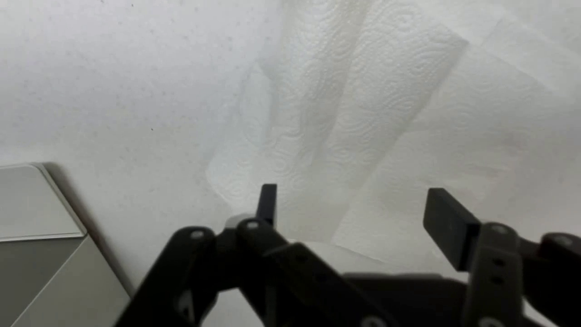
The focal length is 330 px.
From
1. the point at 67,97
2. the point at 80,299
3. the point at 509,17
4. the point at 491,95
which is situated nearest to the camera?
the point at 509,17

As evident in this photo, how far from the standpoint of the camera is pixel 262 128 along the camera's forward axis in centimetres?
30.8

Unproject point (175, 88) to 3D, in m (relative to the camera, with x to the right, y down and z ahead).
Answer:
(-0.104, -0.068, 0.295)

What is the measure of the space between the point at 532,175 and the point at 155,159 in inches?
13.99

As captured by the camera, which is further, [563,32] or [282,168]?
[282,168]

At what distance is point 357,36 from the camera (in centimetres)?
25.6

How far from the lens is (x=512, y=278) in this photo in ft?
0.287

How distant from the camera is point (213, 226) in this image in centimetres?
38.2

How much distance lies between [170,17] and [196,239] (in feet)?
0.716

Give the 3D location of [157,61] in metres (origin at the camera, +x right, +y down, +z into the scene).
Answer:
(-0.115, -0.088, 0.283)

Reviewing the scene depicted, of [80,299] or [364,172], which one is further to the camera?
[80,299]

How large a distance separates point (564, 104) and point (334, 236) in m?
0.233

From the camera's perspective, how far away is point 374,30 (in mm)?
253

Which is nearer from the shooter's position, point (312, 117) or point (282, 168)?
point (312, 117)

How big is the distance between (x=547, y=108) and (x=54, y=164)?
0.468 m

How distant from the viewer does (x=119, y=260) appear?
43.3cm

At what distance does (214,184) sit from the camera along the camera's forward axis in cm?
34.9

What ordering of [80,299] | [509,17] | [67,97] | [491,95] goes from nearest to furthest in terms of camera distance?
1. [509,17]
2. [491,95]
3. [67,97]
4. [80,299]

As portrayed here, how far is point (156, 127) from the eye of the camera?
1.047 ft

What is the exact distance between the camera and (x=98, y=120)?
321 mm

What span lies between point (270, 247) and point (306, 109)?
0.670ft

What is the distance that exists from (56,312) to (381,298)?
1.257 ft

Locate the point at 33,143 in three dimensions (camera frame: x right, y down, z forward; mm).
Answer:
(-266, -22, 342)
